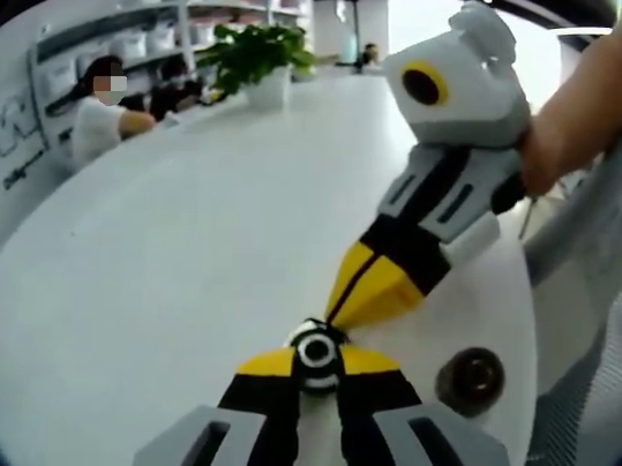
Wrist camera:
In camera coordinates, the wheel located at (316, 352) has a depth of 0.123 m.
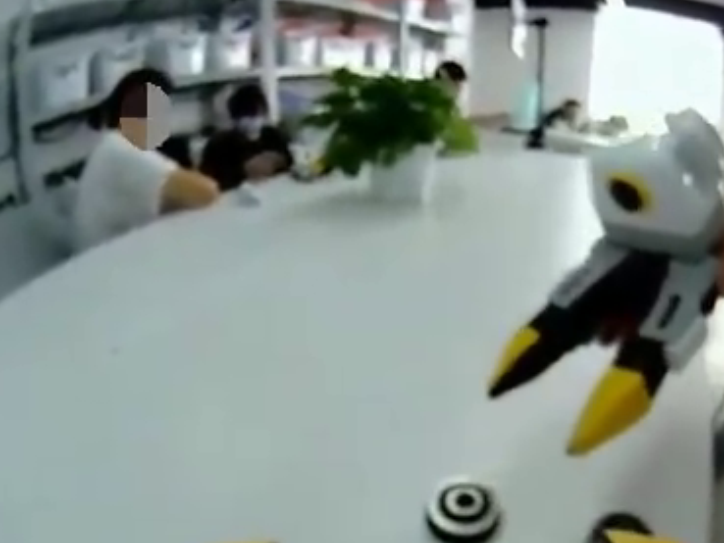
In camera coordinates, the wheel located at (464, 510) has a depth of 0.196 m.
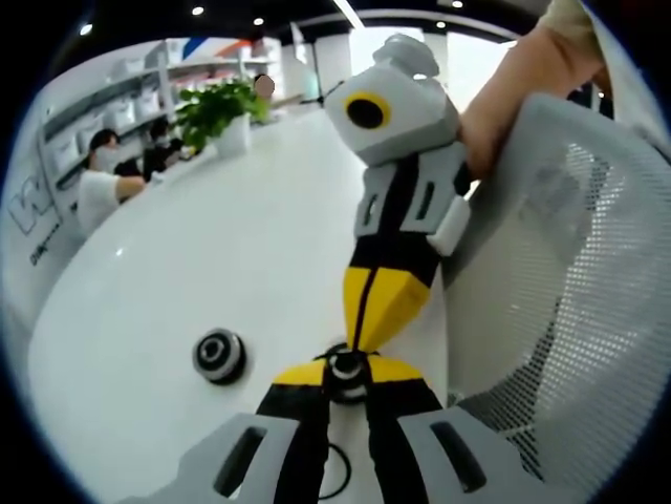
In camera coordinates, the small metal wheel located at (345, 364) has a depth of 0.121 m.
